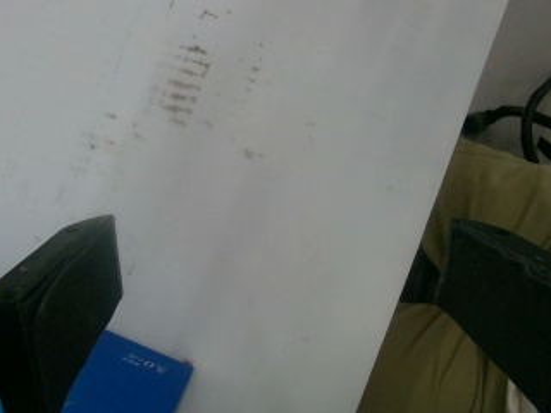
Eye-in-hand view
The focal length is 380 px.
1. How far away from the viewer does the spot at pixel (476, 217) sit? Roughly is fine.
46 cm
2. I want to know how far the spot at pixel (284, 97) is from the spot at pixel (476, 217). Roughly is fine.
28 cm
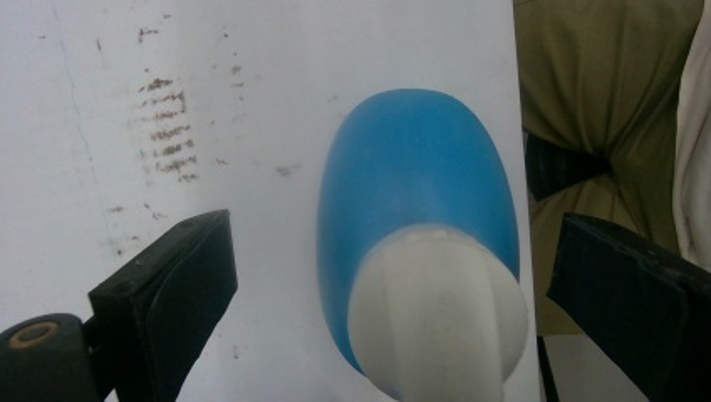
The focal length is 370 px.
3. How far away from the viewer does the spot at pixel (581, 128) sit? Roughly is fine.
39 cm
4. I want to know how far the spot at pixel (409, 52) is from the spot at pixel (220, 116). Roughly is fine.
13 cm
